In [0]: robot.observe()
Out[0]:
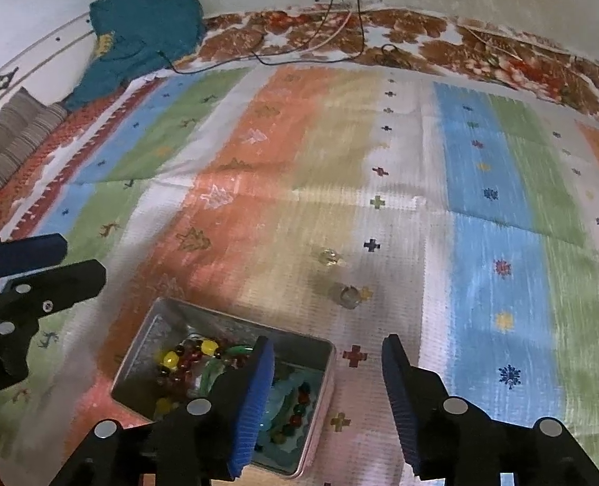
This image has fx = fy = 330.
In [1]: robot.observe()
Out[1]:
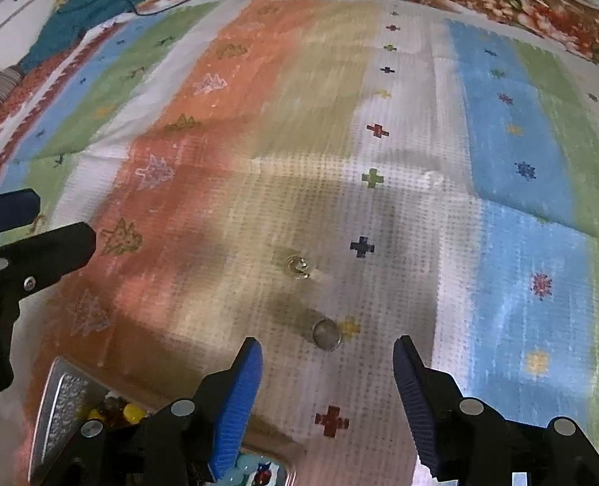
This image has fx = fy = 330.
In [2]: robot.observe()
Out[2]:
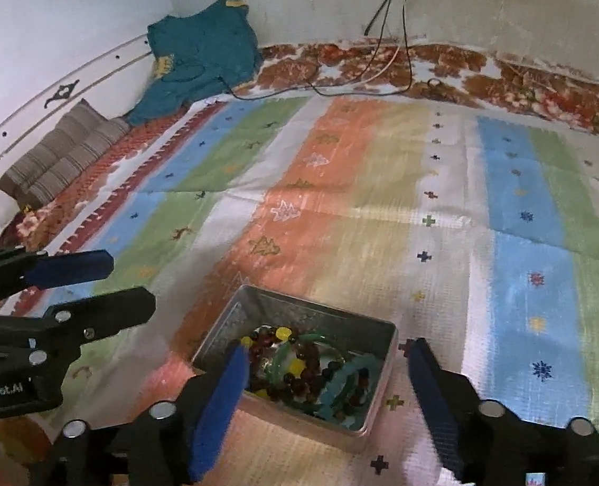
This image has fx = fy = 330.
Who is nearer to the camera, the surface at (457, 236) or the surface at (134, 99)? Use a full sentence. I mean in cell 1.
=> In the depth comparison of the surface at (457, 236) and the surface at (134, 99), the closer one is the surface at (457, 236).
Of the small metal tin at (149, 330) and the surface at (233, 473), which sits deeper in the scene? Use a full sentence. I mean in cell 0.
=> Between the surface at (233, 473) and the small metal tin at (149, 330), the one that lies farther from the camera is the small metal tin at (149, 330).
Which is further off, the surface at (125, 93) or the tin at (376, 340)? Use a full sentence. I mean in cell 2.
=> Of the surface at (125, 93) and the tin at (376, 340), the one with the larger depth is the surface at (125, 93).
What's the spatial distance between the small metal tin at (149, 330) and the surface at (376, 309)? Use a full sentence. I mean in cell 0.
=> The straight-line distance between the small metal tin at (149, 330) and the surface at (376, 309) is 0.188 m.
